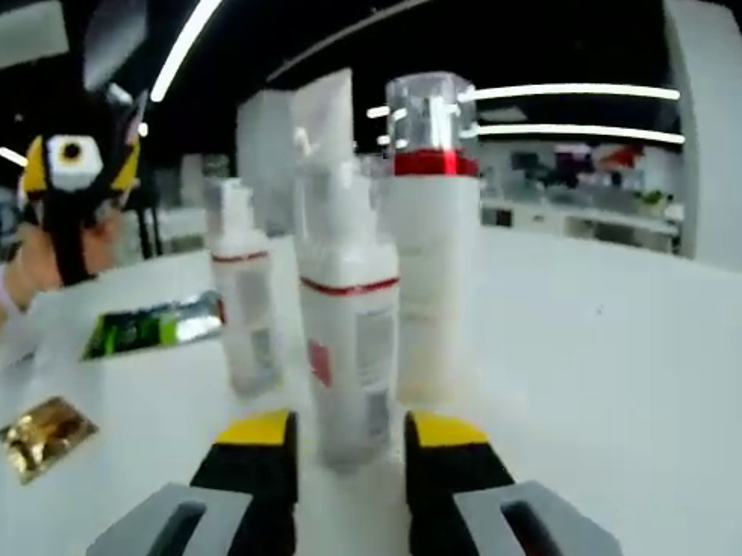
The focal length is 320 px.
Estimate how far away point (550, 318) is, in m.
0.26
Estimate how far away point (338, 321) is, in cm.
9.0
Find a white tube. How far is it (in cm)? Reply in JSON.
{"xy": [324, 115], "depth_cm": 17.3}
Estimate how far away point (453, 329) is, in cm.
14.3
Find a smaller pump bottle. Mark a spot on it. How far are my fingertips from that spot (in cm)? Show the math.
Where the fingertips would meet: pixel (381, 405), depth: about 12.8 cm
Smaller pump bottle: pixel (243, 306), depth: about 16.2 cm
Forward = object depth - fingertip depth = 16.2 - 12.8 = 3.4 cm
Right of the fingertips: about -7.0 cm
Down from the fingertips: about -3.8 cm
Distance = sqrt(forward^2 + right^2 + down^2) = sqrt(3.4^2 + (-7.0)^2 + (-3.8)^2) = 8.7 cm
